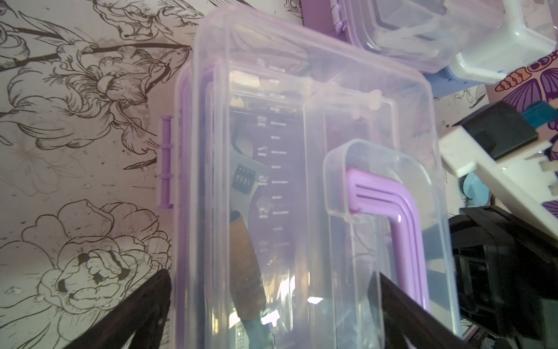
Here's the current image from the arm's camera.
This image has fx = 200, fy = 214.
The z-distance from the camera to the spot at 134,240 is 16 cm.
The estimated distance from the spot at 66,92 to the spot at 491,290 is 34 cm.
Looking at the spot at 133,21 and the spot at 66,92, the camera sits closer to the spot at 66,92.
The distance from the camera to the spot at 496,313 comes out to 13 cm.
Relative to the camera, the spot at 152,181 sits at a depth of 17 cm.
